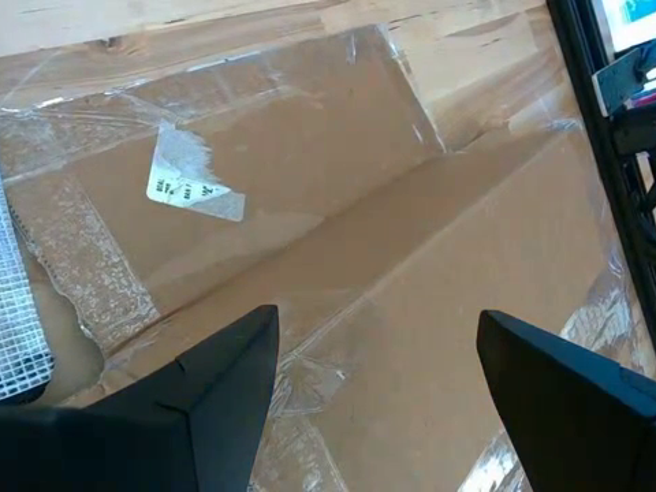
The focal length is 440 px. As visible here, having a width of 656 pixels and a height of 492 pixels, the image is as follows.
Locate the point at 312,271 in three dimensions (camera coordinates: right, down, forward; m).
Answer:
(-0.006, 0.010, 0.177)

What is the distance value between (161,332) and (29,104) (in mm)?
107

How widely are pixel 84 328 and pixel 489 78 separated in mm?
380

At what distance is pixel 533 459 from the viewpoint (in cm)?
7.6

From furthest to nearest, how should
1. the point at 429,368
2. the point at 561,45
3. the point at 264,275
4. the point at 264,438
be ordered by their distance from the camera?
1. the point at 561,45
2. the point at 264,275
3. the point at 429,368
4. the point at 264,438

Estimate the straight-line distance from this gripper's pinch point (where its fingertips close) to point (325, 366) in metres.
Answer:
0.024

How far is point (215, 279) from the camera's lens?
0.210m

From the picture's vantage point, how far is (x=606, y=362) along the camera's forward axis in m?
0.071

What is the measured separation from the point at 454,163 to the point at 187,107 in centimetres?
15.6

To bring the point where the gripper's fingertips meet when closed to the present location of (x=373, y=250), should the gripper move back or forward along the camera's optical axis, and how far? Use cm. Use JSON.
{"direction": "forward", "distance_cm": 6.1}

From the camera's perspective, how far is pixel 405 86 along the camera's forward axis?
321mm

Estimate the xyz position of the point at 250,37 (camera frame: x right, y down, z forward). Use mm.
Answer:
(-43, -116, 246)

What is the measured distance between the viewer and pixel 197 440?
0.194ft

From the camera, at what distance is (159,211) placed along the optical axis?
0.200 meters

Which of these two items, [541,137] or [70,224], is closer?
[70,224]

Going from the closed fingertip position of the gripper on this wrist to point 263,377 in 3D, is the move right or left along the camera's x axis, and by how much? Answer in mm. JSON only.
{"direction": "left", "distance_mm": 23}

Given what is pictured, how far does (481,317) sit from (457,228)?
0.238 ft

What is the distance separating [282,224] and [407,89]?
6.16 inches

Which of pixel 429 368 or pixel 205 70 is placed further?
pixel 205 70

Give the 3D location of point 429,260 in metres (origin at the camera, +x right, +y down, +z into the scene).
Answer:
(0.037, 0.005, 0.159)

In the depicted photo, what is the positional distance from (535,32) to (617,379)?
503 mm

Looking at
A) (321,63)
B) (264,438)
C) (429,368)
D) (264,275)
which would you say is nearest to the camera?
(264,438)

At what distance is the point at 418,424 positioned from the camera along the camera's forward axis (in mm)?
146

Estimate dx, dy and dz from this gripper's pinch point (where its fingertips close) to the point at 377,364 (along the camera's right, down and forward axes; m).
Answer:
(0.005, 0.017, 0.028)

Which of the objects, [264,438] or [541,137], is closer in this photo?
[264,438]

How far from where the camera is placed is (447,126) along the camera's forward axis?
1.160 feet

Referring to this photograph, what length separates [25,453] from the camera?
1.40 inches
